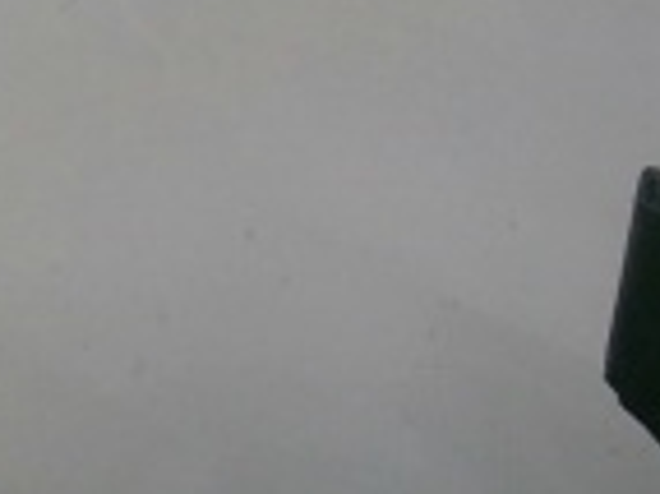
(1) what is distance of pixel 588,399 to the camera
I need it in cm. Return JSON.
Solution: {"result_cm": 15.8}
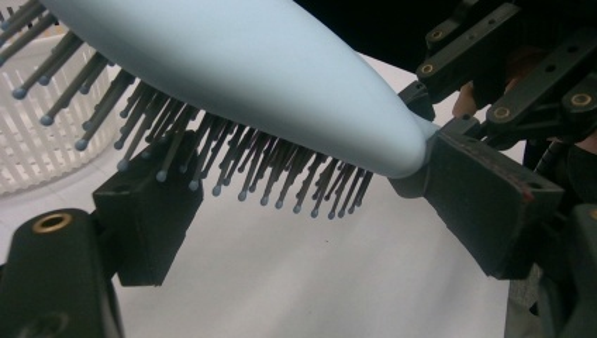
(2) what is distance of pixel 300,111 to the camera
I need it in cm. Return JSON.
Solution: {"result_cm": 7.1}
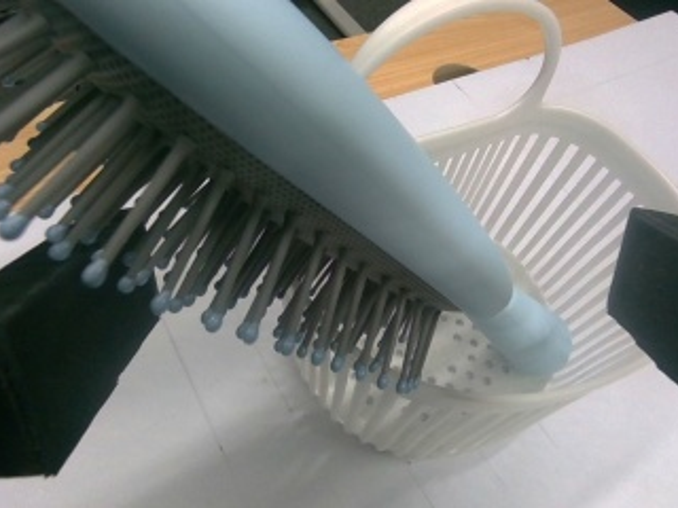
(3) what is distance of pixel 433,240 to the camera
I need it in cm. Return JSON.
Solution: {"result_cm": 7.1}
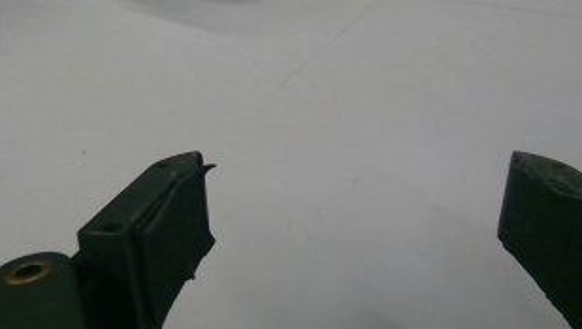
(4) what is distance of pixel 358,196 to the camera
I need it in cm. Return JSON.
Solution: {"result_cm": 17.1}
